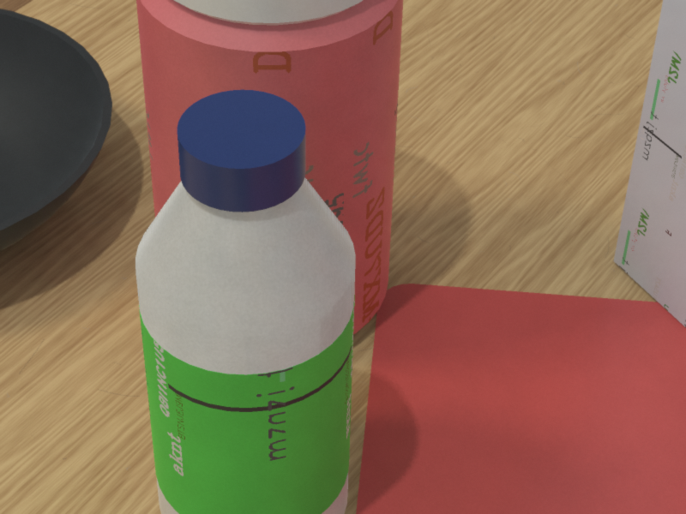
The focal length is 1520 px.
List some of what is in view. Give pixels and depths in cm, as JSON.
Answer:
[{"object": "bottle", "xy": [247, 319], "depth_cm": 36.2}]

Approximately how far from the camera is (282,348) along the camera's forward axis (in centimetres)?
36.8

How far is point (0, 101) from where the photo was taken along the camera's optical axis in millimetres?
563

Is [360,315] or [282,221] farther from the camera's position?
[360,315]

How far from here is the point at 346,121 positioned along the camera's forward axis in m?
0.423

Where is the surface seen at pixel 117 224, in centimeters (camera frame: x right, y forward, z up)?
(-7.9, 53.2, 1.1)

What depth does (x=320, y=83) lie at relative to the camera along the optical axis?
0.409 metres

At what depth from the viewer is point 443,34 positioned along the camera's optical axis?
622mm

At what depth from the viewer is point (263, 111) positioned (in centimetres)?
36.0

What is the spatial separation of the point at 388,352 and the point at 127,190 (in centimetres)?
12.1

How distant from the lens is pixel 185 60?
1.342ft

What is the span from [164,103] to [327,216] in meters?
0.077

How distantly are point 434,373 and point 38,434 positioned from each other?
0.124 metres

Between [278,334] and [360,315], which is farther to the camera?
[360,315]

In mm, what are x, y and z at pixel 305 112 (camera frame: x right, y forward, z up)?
(-10, 414, 39)

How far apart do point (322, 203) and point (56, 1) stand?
0.297 m

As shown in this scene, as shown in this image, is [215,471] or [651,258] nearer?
[215,471]

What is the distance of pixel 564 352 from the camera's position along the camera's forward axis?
0.490m
